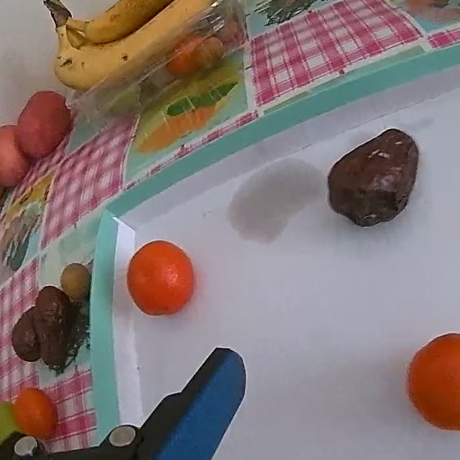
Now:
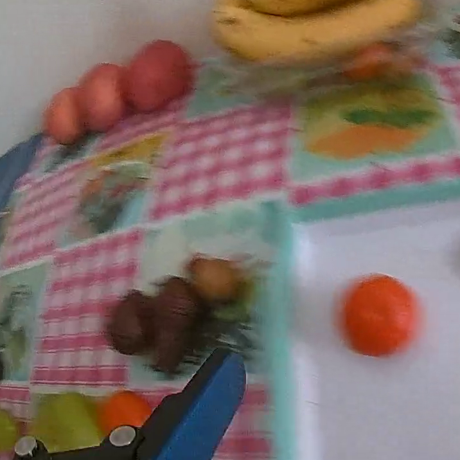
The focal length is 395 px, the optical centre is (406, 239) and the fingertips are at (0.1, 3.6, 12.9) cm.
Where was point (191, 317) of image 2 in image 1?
[61, 317]
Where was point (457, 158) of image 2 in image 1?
[243, 117]
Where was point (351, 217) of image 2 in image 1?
[151, 198]
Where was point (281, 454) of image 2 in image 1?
[102, 424]
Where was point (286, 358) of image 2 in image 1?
[108, 335]
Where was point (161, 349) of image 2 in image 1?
[44, 348]
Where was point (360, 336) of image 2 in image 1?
[142, 300]
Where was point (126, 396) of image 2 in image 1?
[30, 394]
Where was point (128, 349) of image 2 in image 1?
[30, 356]
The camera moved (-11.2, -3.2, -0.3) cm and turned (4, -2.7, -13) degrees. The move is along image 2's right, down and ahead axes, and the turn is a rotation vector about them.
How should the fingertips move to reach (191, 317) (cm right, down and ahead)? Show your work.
Same point in image 1: (61, 317)
Lens distortion: too large to triangulate
Depth ≈ 20.2 cm
Right of the camera ≈ -12.4 cm
Down from the camera ≈ 4.5 cm
Offset = (right, down, depth) − fingertips = (-12.4, 4.5, 20.2) − (0.1, 3.6, 12.9) = (-12.5, 0.9, 7.3) cm
Between the fingers? no
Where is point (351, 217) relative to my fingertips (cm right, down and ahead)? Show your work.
Same point in image 1: (151, 198)
Lens distortion: too large to triangulate
Depth ≈ 22.4 cm
Right of the camera = (x − centre x) × depth ÷ focal length = (351 − 406) × 22.4 ÷ 395 = -3.1 cm
Down from the camera = (y − centre y) × depth ÷ focal length = (217 − 239) × 22.4 ÷ 395 = -1.2 cm
Offset = (right, down, depth) − fingertips = (-3.1, -1.2, 22.4) − (0.1, 3.6, 12.9) = (-3.2, -4.8, 9.5) cm
Between the fingers? no
